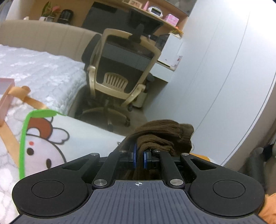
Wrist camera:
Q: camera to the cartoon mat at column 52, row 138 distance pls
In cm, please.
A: 26.1 cm
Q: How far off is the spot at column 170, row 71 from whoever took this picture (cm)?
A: 147.7 cm
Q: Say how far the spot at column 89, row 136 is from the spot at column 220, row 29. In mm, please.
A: 1379 mm
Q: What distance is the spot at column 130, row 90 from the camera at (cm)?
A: 109.8 cm
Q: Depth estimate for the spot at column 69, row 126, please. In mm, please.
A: 322 mm
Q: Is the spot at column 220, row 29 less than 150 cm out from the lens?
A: yes
